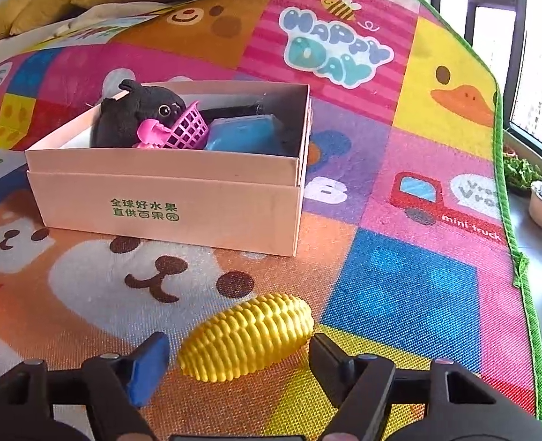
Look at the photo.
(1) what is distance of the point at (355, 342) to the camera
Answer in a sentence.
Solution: The distance from the camera to the point at (355, 342) is 16.9 centimetres.
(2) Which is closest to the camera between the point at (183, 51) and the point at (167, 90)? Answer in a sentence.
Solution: Between the point at (183, 51) and the point at (167, 90), the one closer to the camera is the point at (167, 90).
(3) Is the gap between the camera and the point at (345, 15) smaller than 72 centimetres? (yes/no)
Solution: Yes
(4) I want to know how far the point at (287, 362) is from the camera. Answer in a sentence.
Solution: The point at (287, 362) lies at roughly 15.9 centimetres from the camera.
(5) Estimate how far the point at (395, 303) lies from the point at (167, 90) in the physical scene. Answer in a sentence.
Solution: The real-world distance between the point at (167, 90) and the point at (395, 303) is approximately 24.7 centimetres.
